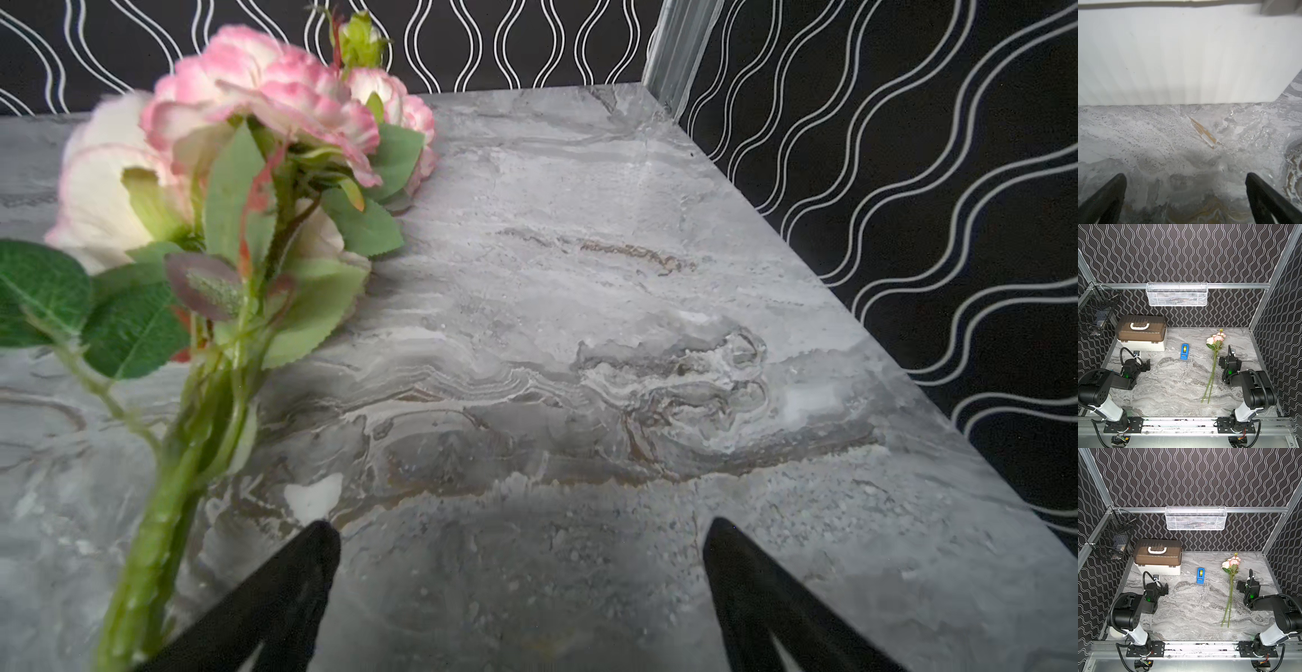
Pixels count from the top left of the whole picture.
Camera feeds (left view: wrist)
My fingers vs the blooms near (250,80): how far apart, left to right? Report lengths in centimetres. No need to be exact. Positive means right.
-10
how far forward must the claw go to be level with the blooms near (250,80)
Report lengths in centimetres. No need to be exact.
9
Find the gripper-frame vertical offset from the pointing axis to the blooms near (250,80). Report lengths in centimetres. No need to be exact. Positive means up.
10
